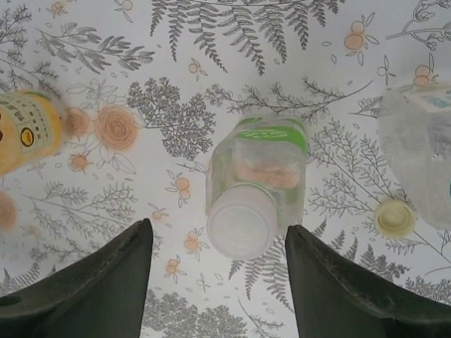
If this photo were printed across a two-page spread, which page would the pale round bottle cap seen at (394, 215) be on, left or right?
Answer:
Right.
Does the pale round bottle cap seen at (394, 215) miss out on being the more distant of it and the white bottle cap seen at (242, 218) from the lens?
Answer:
No.
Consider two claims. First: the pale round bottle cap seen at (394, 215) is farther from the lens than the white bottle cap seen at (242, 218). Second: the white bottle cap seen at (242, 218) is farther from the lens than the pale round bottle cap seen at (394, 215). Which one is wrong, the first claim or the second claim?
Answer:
The second claim.
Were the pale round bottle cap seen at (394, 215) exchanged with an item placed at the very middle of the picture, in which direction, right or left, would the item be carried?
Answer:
Right.
